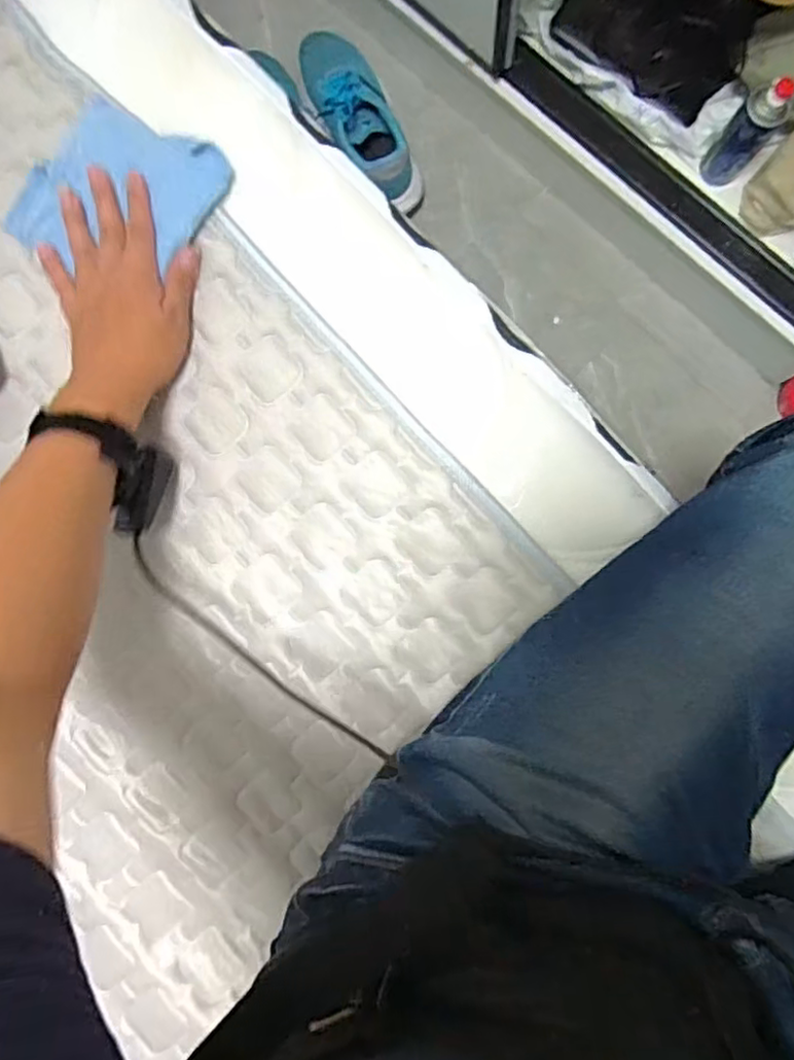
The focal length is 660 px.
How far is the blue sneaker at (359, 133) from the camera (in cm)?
97.0
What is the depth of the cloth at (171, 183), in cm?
55.3
